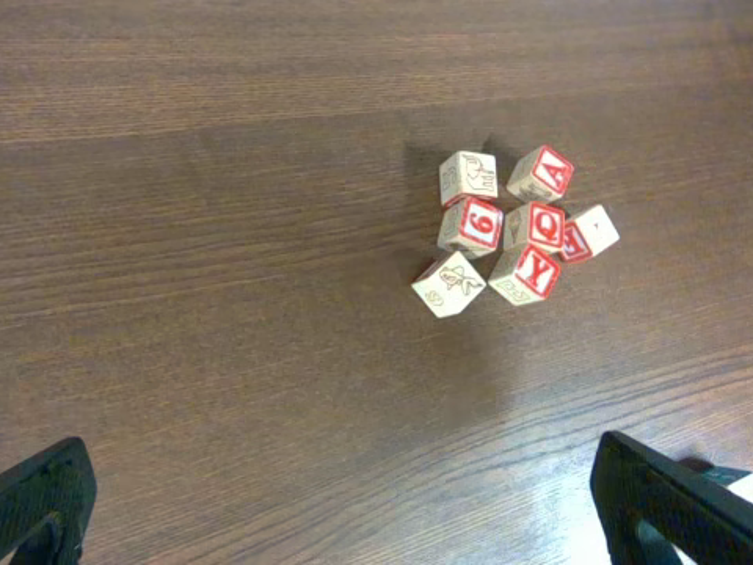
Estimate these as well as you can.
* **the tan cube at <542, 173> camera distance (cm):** 36.9
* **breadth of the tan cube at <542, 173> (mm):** 39
